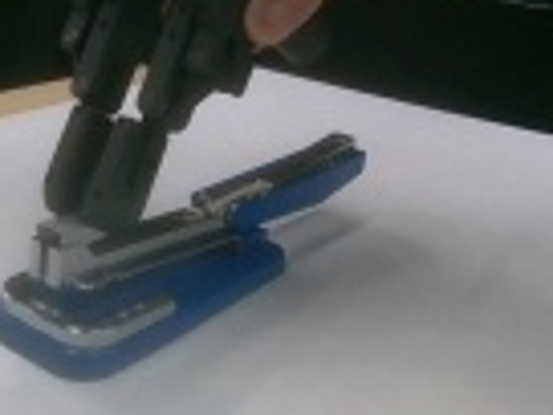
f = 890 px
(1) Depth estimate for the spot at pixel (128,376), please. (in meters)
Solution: 0.300 meters.
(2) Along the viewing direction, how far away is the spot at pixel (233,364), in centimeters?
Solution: Depth: 31.7 centimeters.
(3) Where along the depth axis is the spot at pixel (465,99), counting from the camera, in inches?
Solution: The camera is 33.1 inches from the spot at pixel (465,99).
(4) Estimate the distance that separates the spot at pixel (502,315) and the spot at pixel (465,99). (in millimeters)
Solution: approx 478 millimeters
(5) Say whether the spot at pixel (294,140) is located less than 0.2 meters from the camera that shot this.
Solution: no
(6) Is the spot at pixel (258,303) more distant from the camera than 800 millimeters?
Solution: no
